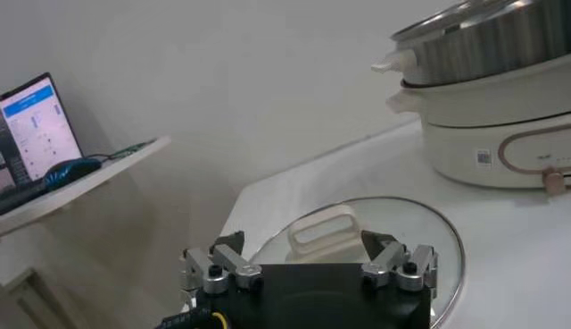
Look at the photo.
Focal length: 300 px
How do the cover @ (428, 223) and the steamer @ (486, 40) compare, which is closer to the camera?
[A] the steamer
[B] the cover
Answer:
A
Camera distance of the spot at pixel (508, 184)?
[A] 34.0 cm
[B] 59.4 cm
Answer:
A
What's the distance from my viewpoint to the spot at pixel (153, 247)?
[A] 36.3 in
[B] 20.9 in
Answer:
A
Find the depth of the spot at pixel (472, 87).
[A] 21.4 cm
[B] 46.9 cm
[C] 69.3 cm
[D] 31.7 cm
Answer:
D
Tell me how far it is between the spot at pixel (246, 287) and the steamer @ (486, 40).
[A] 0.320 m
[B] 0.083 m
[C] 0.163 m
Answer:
A
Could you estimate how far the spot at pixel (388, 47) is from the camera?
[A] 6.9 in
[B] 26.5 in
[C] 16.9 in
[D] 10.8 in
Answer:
B
